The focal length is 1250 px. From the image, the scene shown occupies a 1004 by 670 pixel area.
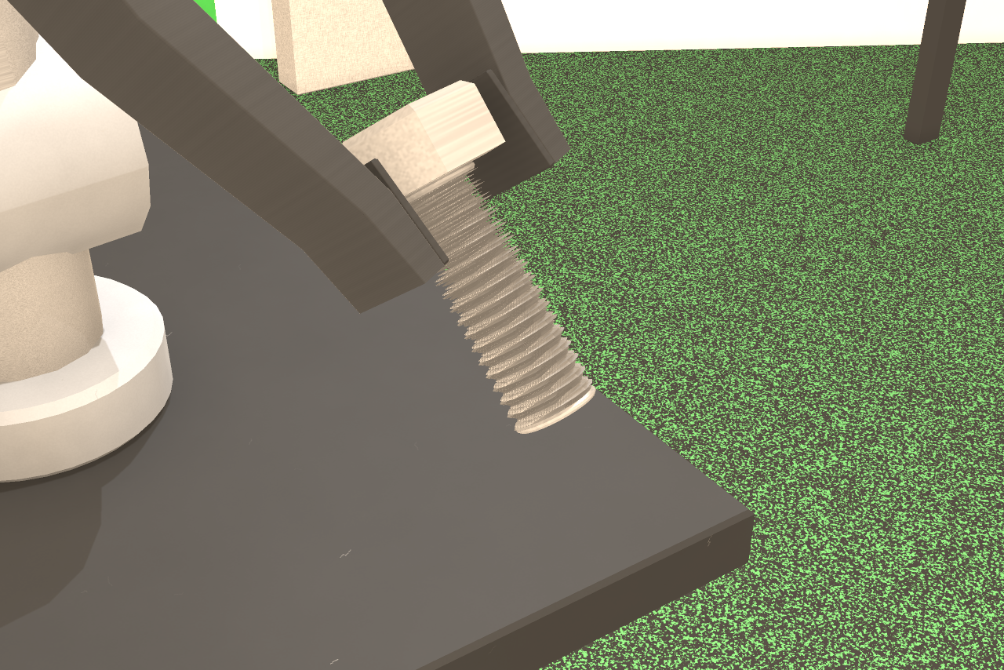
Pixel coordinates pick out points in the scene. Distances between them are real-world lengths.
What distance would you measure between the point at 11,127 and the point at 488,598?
0.247 meters

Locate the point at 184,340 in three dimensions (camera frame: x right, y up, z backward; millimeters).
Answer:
(-154, -2, -605)

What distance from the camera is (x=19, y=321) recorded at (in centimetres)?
50.1

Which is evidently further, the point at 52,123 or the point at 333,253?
the point at 52,123

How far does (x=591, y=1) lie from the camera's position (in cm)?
351.5

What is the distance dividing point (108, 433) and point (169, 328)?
0.341ft

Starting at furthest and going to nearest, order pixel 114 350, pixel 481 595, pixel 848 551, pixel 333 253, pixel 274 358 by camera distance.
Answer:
pixel 848 551, pixel 274 358, pixel 114 350, pixel 481 595, pixel 333 253

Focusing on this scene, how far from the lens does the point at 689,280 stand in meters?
2.474

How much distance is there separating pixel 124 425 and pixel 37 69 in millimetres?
149

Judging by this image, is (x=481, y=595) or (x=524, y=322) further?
(x=481, y=595)

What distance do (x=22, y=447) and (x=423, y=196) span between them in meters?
0.313

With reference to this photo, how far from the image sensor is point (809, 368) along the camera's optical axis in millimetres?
2210

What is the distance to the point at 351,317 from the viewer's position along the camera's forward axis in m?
0.623

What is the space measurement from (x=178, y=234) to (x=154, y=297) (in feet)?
0.226

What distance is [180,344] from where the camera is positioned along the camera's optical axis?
1.975 feet

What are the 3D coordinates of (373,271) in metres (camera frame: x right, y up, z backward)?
(-0.025, 0.012, -0.243)

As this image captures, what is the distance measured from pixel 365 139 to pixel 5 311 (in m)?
0.304

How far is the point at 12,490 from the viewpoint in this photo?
508 millimetres

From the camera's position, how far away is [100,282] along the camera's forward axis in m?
0.581

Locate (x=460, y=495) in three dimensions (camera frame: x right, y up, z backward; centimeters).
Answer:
(-1.7, -6.5, -50.6)

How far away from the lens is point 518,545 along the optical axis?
1.578ft

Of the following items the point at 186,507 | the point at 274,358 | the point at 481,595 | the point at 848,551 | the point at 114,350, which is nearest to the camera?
the point at 481,595
